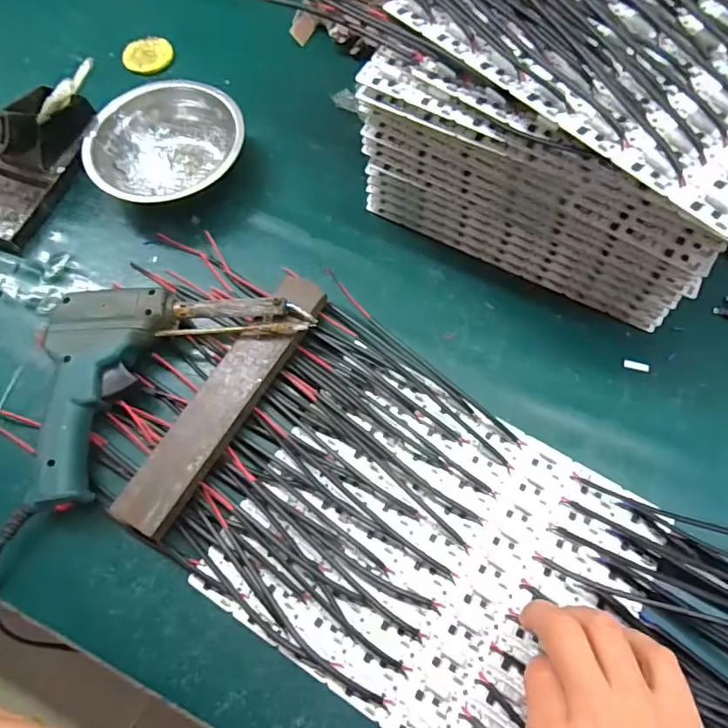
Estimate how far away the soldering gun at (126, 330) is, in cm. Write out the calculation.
Edges: (29, 504), (289, 302)
Actual size ≈ 22.7 cm
Size in the image = √((289 − 29)² + (504 − 302)²) = 329 px
Focal length ≈ 520 px
Depth = focal length × actual size ÷ size in the image = 520 × 22.7 ÷ 329 = 35.9 cm
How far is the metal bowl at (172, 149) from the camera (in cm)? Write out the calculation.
Edges: (82, 139), (244, 139)
Actual size ≈ 13.8 cm
Size in the image = 244 − 82 = 162 px
Depth = focal length × actual size ÷ size in the image = 520 × 13.8 ÷ 162 = 44.3 cm
